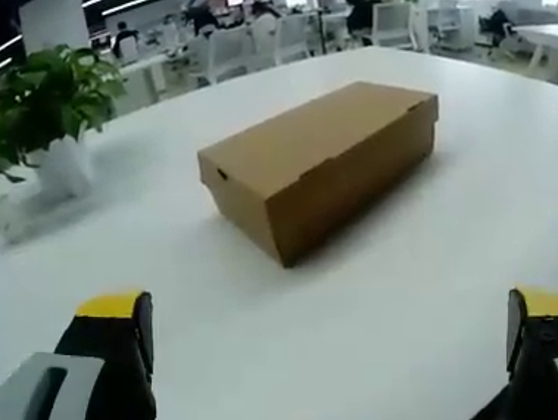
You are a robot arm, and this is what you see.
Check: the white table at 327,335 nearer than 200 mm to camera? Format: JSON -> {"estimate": false}
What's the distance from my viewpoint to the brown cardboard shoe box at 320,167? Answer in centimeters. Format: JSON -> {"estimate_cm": 29}
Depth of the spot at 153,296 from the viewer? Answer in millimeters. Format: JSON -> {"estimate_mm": 319}
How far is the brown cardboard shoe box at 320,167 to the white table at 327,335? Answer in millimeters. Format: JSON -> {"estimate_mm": 152}
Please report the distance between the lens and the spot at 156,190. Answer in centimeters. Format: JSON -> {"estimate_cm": 51}
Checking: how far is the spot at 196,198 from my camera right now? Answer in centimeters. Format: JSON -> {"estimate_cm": 46}
